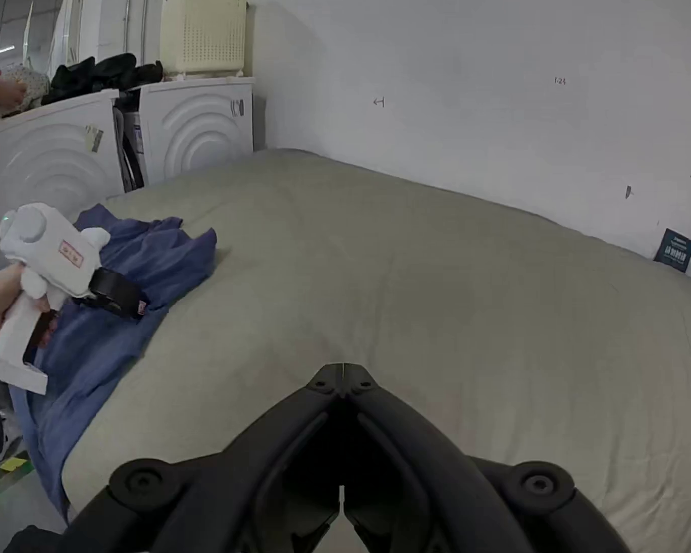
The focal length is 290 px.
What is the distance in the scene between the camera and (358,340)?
35.2 centimetres

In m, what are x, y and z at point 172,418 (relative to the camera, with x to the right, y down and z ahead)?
(-0.176, 0.152, 0.242)

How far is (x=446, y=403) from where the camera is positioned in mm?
284

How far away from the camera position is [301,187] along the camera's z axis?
0.785 metres

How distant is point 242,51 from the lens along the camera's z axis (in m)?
1.038

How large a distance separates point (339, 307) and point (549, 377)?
0.304 meters

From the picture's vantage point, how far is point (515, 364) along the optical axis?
12.71 inches

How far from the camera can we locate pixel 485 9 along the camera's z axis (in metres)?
0.581

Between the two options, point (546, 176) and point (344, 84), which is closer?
point (546, 176)

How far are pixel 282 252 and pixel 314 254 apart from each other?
0.056 meters

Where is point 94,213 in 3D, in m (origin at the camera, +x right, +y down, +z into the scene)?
(-0.637, -0.136, 0.530)

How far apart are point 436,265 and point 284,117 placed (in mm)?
1131

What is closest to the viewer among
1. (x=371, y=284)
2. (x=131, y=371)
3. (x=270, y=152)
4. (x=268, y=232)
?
(x=131, y=371)

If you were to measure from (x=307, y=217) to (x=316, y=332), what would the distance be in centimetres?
33.7

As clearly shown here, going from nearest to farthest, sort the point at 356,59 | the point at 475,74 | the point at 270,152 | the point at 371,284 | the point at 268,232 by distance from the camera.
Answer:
the point at 371,284 → the point at 268,232 → the point at 475,74 → the point at 356,59 → the point at 270,152

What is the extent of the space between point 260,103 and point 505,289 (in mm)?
1408

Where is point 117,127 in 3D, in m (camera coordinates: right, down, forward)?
(-0.794, -0.486, 0.689)

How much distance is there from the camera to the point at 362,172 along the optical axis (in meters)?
0.990

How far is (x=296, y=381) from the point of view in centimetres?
29.9

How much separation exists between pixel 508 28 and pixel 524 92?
230 mm

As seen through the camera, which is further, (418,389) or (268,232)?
(268,232)

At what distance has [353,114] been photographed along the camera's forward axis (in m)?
1.043
